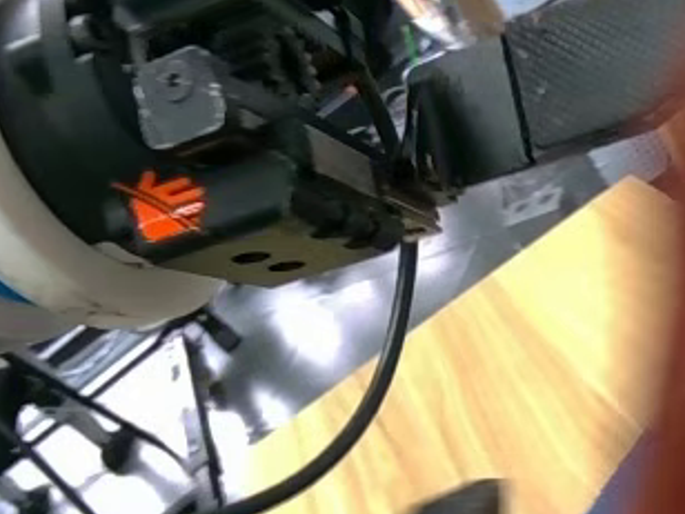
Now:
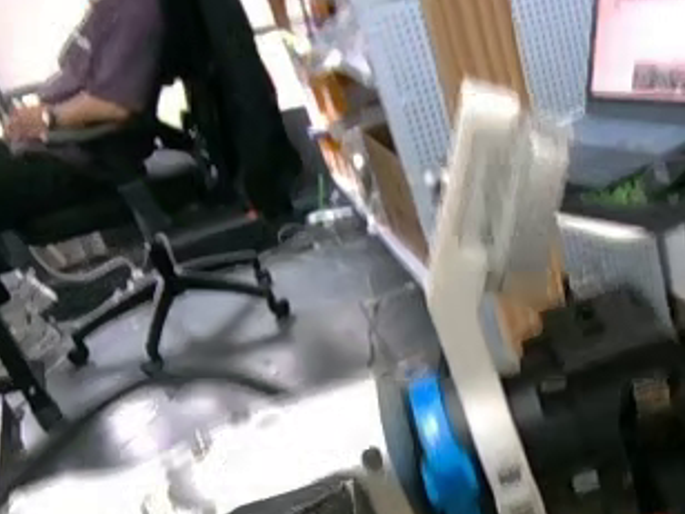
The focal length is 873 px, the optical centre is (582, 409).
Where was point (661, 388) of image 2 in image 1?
moved
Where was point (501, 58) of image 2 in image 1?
out of view
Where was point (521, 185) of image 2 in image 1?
out of view
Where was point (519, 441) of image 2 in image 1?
moved
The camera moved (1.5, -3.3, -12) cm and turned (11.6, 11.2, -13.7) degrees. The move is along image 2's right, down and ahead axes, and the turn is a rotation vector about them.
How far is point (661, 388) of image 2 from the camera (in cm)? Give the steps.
In image 1: it moved, so can't triangulate
Depth by eye ≈ 20.9 cm
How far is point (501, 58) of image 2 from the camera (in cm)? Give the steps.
In image 1: out of view, so can't triangulate
Depth by eye ≈ 46.9 cm
